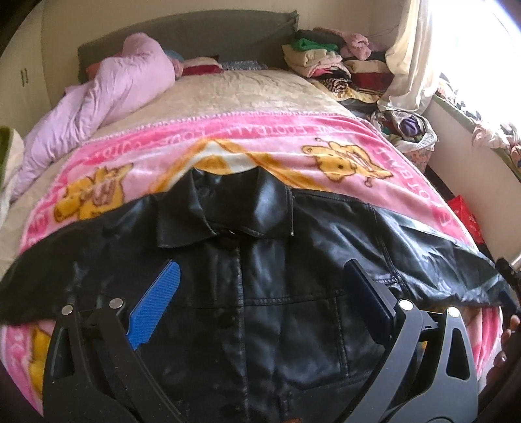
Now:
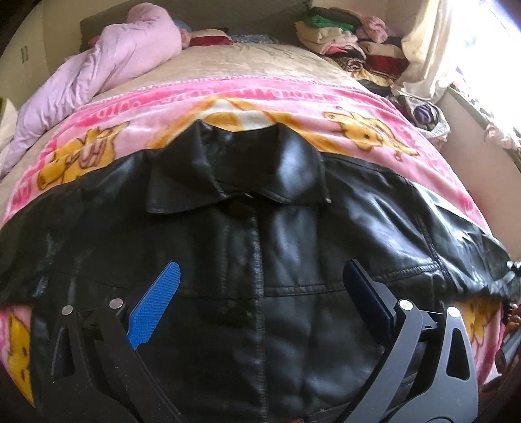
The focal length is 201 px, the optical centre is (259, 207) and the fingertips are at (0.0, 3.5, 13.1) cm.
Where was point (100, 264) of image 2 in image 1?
[121, 286]
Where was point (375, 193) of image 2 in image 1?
[338, 222]
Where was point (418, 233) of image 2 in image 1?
[378, 253]
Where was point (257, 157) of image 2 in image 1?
[240, 198]
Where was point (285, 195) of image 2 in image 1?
[260, 230]
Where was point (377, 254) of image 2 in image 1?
[336, 273]
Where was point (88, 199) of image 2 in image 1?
[108, 235]
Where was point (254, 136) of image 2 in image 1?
[238, 178]
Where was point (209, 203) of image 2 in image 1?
[203, 238]
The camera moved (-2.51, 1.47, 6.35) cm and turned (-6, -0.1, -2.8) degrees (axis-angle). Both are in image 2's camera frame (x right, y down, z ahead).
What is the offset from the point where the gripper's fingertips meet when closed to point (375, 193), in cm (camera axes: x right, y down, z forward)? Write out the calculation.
Same point in image 1: (338, 222)
Lens distortion: too large to triangulate
Depth by eye: about 21.4 cm
Right of the camera: about 14.0 cm
Down from the camera: about -1.7 cm
From the fingertips = (right, down, depth) - fingertips = (14.0, -1.7, 21.4) - (0.0, 3.5, 13.1) = (14.0, -5.2, 8.3) cm
Between the fingers? no
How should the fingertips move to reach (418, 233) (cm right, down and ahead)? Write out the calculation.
Same point in image 1: (378, 253)
Lens distortion: too large to triangulate
Depth by eye: about 18.0 cm
Right of the camera: about 18.6 cm
Down from the camera: about 3.0 cm
From the fingertips = (right, down, depth) - fingertips = (18.6, 3.0, 18.0) - (0.0, 3.5, 13.1) = (18.6, -0.5, 4.9) cm
Between the fingers? no
